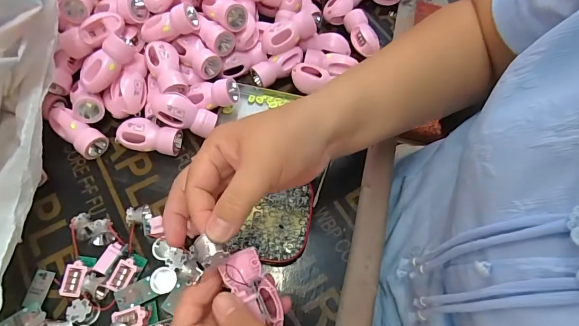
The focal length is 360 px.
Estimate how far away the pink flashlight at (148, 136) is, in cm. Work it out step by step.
Edge pixels: (117, 128), (181, 144)
Actual span ≈ 7.2 cm
Span in pixels = sqrt((181 - 117)^2 + (144 - 128)^2) = 66 px
Distance from the camera = focal length * actual span / span in pixels = 360 * 7.2 / 66 = 39.3 cm
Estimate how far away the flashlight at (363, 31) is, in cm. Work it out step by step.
Edge pixels: (349, 11), (373, 54)
Actual span ≈ 6.4 cm
Span in pixels = sqrt((373 - 349)^2 + (54 - 11)^2) = 49 px
Distance from the camera = focal length * actual span / span in pixels = 360 * 6.4 / 49 = 47.0 cm
